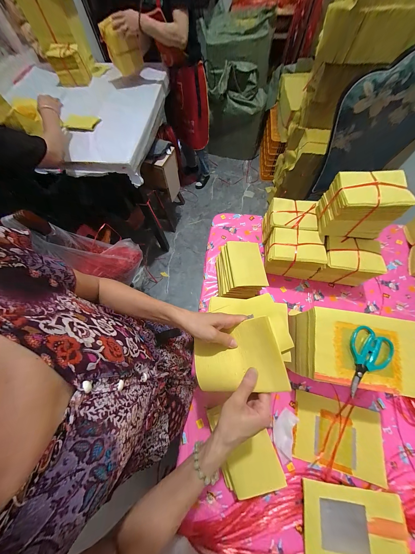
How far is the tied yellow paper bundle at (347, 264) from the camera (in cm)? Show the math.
Edge pixels: (309, 278), (379, 242)
Physical size across the view ≈ 27.1 cm
Apparent size = √((379 - 309)² + (278 - 242)²) = 79 px
Focal length ≈ 180 px
Depth = focal length × physical size / apparent size = 180 × 27.1 / 79 = 61.7 cm
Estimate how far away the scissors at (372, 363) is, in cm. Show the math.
Edge pixels: (353, 331), (354, 396)
Physical size across the view ≈ 14.3 cm
Apparent size = √((354 - 353)² + (396 - 331)²) = 65 px
Depth = focal length × physical size / apparent size = 180 × 14.3 / 65 = 39.6 cm
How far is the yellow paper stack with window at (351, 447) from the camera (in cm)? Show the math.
Edge pixels: (296, 391), (386, 489)
Physical size across the view ≈ 37.1 cm
Apparent size = √((386 - 296)² + (489 - 391)²) = 133 px
Depth = focal length × physical size / apparent size = 180 × 37.1 / 133 = 50.2 cm
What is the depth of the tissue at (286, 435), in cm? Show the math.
Edge pixels: (289, 409), (282, 462)
Physical size across the view ≈ 14.7 cm
Apparent size = √((289 - 282)² + (462 - 409)²) = 53 px
Depth = focal length × physical size / apparent size = 180 × 14.7 / 53 = 49.9 cm
